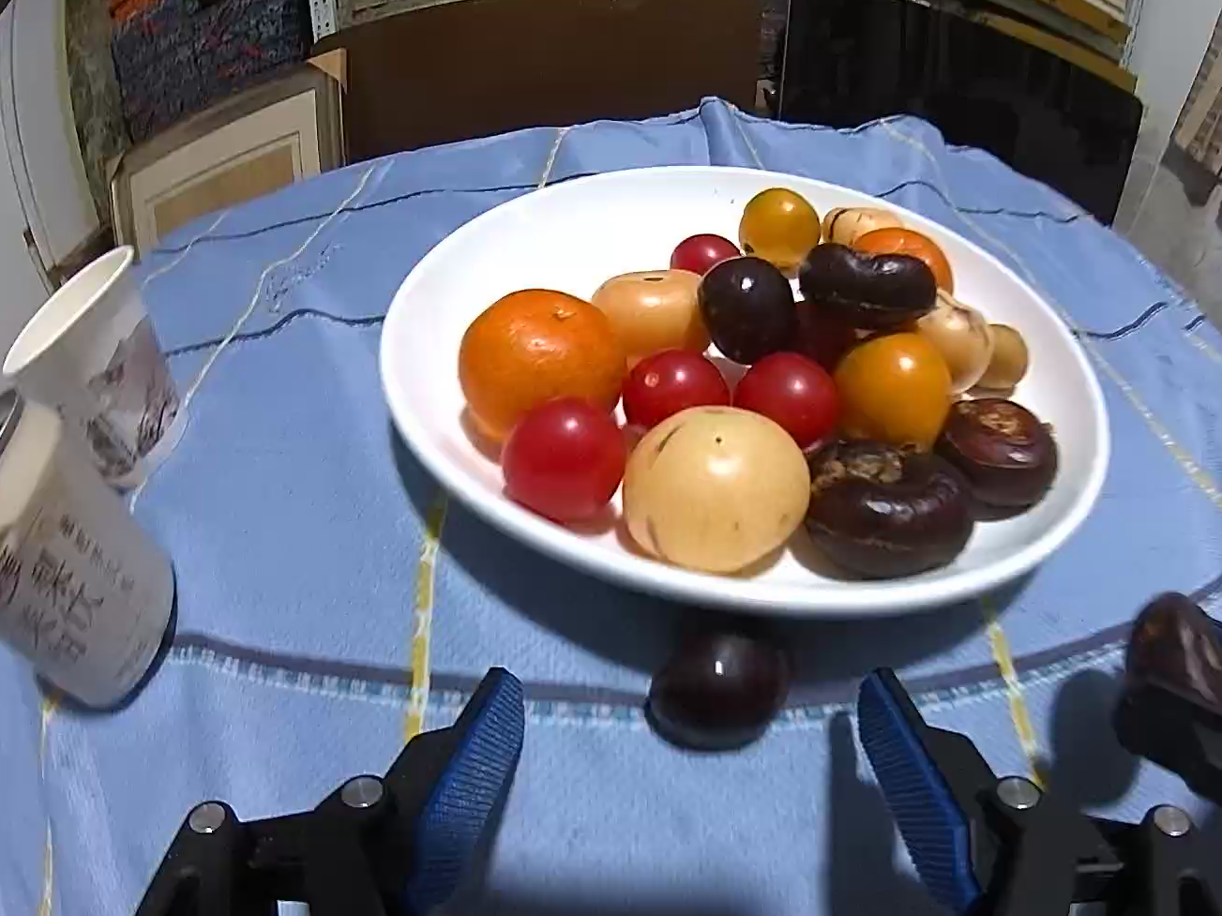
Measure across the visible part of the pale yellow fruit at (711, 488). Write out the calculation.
Physical size: about 4.1 cm
Opposite edges: (625, 469), (806, 509)
Size in pixels = sqrt((806 - 625)^2 + (509 - 469)^2) = 185 px
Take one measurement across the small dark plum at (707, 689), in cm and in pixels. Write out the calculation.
Physical size: about 2.8 cm
Opposite edges: (652, 678), (781, 705)
Size in pixels = sqrt((781 - 652)^2 + (705 - 678)^2) = 132 px
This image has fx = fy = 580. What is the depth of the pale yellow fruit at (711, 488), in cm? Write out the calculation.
Depth = focal length * physical size / size in pixels = 580 * 4.1 / 185 = 12.9 cm
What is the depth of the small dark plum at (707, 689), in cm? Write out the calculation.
Depth = focal length * physical size / size in pixels = 580 * 2.8 / 132 = 12.3 cm
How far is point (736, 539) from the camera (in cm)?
12.1
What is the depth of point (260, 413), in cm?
18.1
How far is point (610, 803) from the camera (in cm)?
11.7
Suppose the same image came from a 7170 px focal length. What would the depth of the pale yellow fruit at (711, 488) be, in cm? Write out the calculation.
Depth = focal length * physical size / size in pixels = 7170 * 4.1 / 185 = 158.9 cm
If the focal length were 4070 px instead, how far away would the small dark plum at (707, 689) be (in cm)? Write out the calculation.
Depth = focal length * physical size / size in pixels = 4070 * 2.8 / 132 = 86.3 cm
